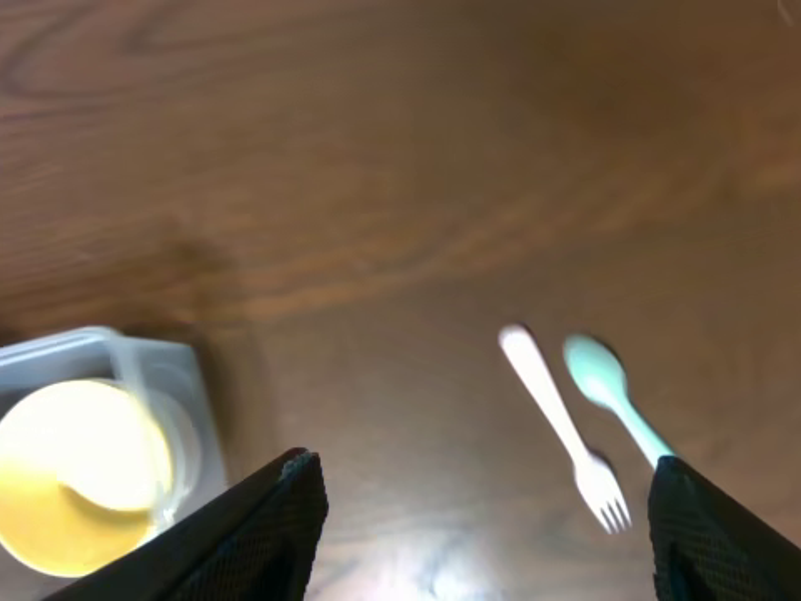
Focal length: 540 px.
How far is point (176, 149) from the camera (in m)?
0.413
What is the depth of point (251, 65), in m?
0.413
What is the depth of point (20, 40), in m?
0.423
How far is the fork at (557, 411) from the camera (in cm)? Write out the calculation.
Real span: about 16.4 cm
Edge pixels: (511, 326), (622, 530)
Apparent span = sqrt((622 - 511)^2 + (530 - 326)^2) = 232 px
Distance from the camera = focal length * real span / apparent span = 540 * 16.4 / 232 = 38.2 cm
